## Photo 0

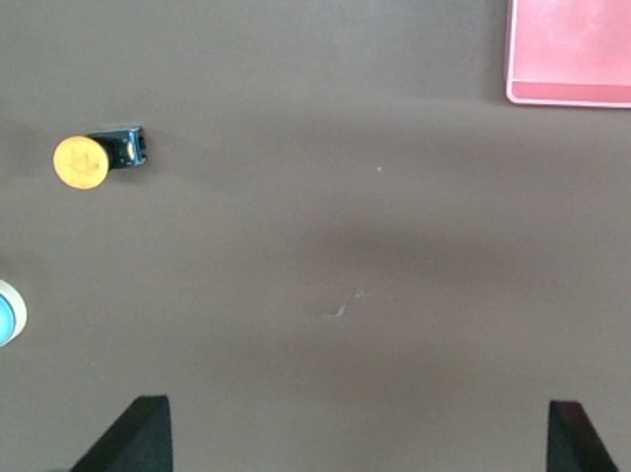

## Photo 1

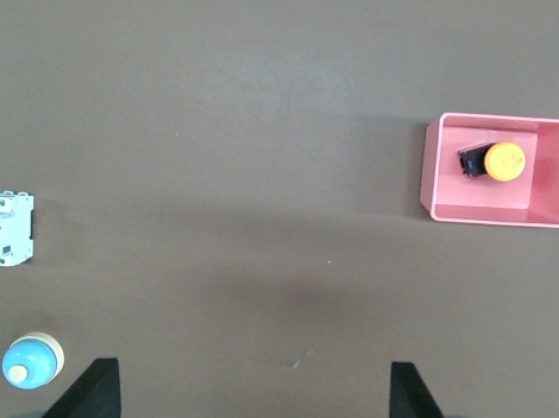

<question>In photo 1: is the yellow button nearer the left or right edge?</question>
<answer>right</answer>
